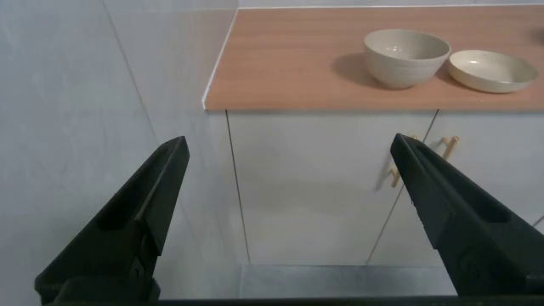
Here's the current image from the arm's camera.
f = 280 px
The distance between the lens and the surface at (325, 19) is 30.8 inches.
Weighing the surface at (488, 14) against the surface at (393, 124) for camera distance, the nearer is the surface at (393, 124).
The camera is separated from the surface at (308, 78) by 20.0 inches.
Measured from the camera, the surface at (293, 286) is 38.0 inches away.
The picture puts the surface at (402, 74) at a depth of 18.0 inches.
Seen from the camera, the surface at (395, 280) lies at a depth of 38.1 inches.
